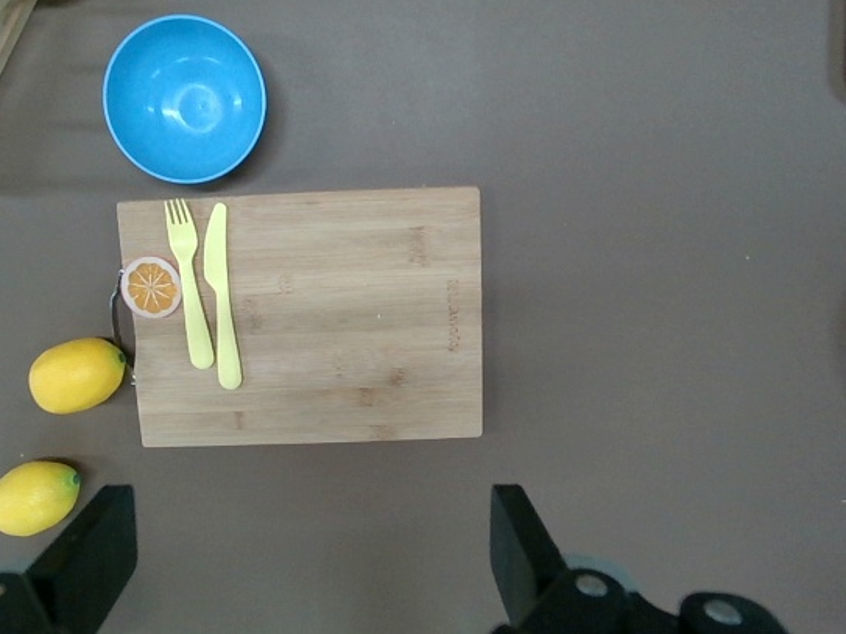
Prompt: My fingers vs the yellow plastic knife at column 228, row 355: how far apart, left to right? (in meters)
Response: 0.11 meters left

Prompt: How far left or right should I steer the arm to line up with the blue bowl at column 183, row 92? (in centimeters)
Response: 14 centimeters left

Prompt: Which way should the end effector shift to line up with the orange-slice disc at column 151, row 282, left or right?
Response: left

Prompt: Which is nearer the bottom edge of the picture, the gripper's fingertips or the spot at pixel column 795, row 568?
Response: the spot at pixel column 795, row 568

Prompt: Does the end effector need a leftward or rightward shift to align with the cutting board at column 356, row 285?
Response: right

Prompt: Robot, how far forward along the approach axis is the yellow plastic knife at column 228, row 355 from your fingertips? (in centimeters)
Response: around 40 centimeters

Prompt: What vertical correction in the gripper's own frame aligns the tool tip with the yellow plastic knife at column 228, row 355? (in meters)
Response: 0.05 meters down

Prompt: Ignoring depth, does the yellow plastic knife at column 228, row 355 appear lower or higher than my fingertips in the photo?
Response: higher

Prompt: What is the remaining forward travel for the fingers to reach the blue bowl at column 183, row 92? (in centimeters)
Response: around 38 centimeters

